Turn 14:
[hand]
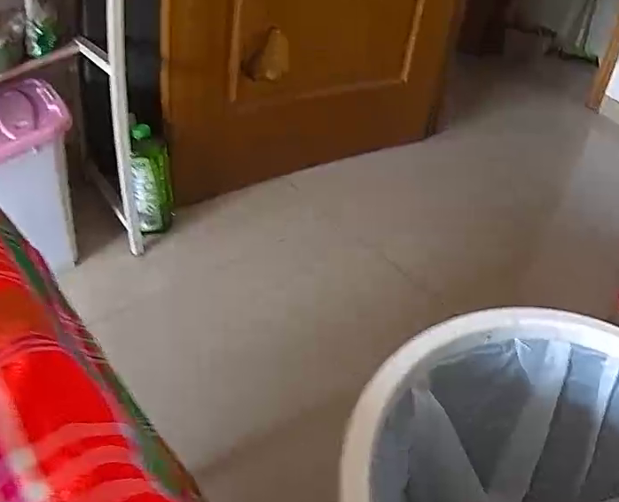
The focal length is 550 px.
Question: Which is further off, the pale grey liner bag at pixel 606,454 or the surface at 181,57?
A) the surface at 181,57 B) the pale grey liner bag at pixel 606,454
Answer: A

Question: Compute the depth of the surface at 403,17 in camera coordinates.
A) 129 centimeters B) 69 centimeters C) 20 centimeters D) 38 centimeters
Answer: A

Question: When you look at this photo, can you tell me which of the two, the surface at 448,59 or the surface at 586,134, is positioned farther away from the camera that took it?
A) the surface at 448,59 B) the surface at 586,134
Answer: B

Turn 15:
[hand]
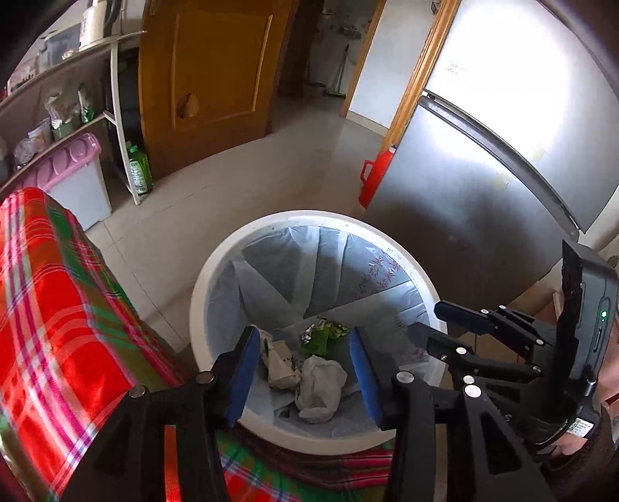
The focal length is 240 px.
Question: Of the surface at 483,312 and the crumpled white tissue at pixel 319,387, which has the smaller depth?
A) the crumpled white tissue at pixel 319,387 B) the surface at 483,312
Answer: B

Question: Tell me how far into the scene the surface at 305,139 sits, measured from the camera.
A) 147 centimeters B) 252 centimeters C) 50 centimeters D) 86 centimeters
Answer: A

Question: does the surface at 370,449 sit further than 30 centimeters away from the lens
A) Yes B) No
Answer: B

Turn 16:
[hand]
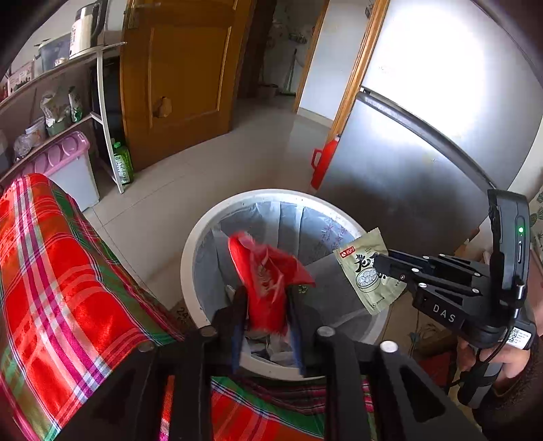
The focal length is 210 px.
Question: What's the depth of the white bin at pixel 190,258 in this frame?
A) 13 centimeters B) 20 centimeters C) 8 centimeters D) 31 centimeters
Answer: B

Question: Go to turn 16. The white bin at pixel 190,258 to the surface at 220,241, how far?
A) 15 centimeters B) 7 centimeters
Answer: B

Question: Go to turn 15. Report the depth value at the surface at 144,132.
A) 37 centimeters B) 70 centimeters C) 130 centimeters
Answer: B

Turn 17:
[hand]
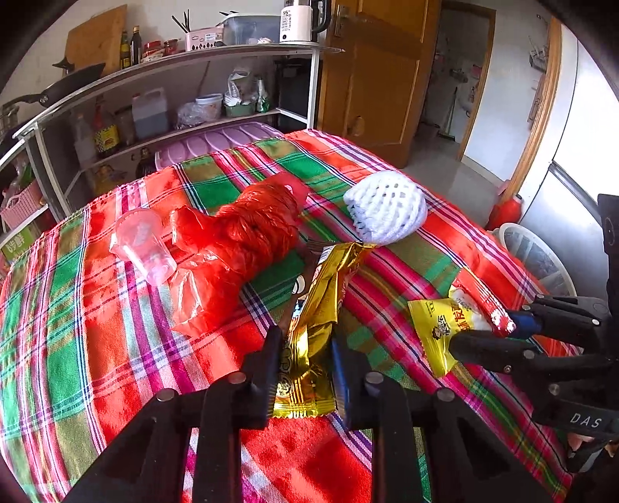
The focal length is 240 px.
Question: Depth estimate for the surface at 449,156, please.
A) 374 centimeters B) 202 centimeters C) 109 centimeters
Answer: B

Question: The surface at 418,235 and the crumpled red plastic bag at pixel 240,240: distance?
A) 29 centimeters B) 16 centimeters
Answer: B

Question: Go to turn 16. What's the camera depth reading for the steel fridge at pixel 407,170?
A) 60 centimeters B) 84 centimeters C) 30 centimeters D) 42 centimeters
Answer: D

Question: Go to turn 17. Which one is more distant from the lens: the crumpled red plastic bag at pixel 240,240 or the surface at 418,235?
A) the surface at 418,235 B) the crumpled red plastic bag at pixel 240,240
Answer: A

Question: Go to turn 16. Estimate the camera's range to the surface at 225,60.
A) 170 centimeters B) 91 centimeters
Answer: B

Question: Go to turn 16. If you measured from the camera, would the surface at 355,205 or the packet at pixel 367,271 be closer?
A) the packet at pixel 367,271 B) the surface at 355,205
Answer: A

